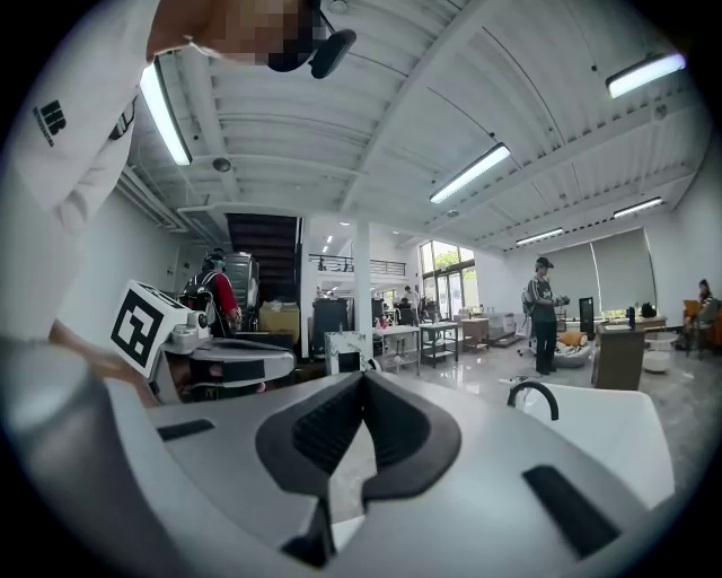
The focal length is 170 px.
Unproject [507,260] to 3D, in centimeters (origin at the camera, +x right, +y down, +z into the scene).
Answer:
(441.8, -90.6, 422.7)

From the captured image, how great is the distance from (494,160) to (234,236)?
411.9 cm

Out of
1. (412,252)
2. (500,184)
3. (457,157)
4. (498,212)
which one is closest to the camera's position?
(457,157)

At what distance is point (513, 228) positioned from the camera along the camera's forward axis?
10.482 ft

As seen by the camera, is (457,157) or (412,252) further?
(412,252)

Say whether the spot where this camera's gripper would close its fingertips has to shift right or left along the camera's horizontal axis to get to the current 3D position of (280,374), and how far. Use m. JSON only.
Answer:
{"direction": "left", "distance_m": 0.076}

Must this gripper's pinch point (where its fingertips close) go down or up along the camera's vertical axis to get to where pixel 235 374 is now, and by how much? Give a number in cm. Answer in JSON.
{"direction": "down", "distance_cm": 2.6}

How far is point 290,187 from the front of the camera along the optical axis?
2.216 metres

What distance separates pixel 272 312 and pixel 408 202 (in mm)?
2827

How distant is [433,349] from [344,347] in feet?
5.865

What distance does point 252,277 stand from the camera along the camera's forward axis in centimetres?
240.7

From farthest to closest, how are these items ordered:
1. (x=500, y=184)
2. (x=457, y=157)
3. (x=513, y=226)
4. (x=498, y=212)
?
(x=513, y=226)
(x=498, y=212)
(x=500, y=184)
(x=457, y=157)

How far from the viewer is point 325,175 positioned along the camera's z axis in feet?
6.727

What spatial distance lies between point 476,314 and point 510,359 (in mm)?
2247

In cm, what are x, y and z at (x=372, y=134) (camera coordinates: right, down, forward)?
(11.1, -168.8, 146.6)

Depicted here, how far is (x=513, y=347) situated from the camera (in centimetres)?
327.7

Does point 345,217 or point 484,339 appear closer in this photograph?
point 345,217

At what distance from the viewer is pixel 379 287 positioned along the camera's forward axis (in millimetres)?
5193

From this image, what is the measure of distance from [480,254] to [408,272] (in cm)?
244.4

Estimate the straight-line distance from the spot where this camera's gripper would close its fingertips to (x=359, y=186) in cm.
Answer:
242.7

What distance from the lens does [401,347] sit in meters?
2.992

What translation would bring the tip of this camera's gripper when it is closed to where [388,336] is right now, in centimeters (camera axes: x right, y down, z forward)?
(44.0, 73.3, 263.9)

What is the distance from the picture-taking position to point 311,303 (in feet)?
9.439

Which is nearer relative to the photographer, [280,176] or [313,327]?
[280,176]

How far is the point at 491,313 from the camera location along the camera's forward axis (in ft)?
14.722

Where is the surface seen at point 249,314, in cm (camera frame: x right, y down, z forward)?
(-172.8, 37.8, 230.9)

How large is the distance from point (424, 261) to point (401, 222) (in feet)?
8.462
